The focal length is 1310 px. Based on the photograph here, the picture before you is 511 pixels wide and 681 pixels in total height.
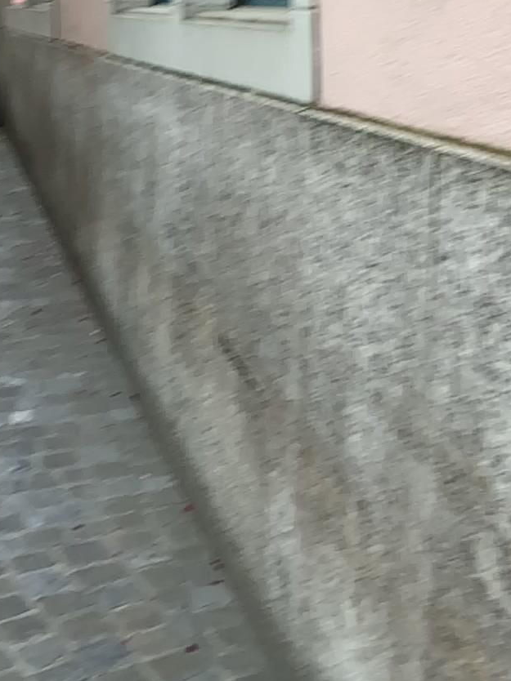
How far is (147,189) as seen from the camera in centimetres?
343

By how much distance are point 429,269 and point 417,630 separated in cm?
52

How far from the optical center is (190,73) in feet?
9.64

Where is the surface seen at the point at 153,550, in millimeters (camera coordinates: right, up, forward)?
(-238, -495, 3196)

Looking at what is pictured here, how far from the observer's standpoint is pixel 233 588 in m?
2.86

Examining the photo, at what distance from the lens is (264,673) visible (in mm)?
2650

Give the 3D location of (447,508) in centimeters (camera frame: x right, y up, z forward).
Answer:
(26, -22, 175)

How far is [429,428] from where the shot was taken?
1.79m

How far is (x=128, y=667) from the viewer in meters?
2.73

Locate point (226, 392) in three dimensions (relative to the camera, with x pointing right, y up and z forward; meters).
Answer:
(-0.06, -0.11, 2.77)

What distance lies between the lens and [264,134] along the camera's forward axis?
2429mm

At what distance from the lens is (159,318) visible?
3357 millimetres

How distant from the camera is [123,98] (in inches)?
147
